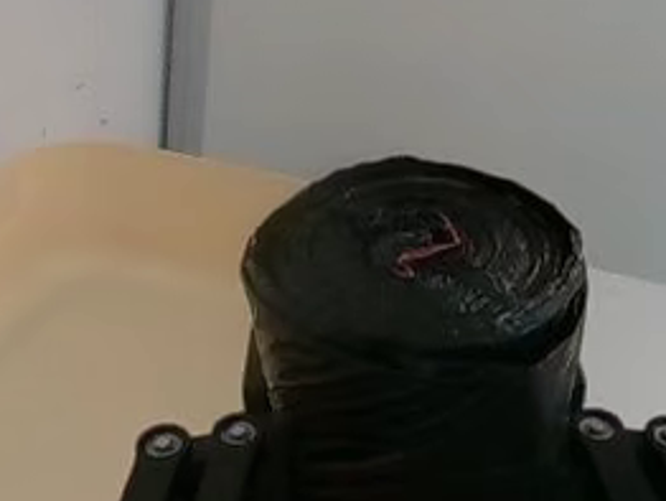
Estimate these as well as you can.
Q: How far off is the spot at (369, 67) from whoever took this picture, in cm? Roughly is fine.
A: 84 cm
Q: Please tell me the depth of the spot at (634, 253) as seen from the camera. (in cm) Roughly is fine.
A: 85 cm
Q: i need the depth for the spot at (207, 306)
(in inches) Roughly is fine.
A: 25 in
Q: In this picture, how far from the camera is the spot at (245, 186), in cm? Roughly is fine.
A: 63 cm
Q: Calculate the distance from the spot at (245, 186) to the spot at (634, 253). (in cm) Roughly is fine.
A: 39 cm
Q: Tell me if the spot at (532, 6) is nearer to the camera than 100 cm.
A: yep
